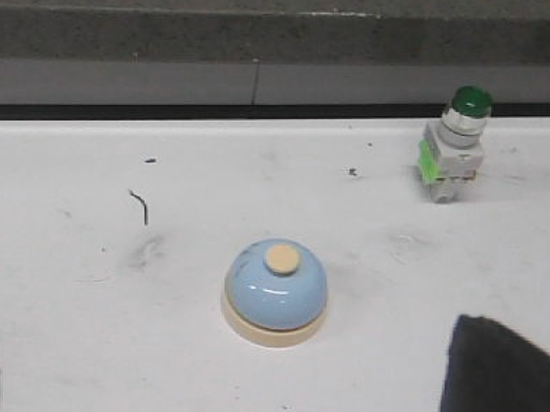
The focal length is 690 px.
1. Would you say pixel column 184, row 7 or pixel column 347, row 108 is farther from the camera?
pixel column 347, row 108
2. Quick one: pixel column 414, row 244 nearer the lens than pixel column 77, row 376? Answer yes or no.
no
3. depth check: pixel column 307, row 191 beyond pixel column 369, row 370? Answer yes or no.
yes
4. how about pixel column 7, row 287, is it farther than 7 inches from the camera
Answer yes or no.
yes
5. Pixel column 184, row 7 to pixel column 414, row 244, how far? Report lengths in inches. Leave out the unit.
8.5
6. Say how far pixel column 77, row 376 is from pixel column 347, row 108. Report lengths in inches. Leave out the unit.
11.7
